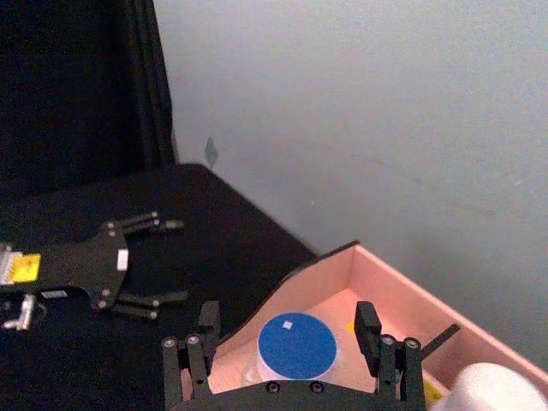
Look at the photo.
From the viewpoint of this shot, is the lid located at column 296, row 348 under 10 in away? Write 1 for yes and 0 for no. 1
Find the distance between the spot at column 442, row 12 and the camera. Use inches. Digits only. 11.0
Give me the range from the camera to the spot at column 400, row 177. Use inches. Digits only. 14.4
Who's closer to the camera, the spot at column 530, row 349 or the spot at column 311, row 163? spot at column 530, row 349
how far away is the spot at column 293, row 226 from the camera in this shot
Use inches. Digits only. 22.5
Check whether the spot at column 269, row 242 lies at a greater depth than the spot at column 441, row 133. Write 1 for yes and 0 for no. 1
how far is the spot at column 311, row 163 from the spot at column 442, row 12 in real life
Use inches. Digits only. 9.6
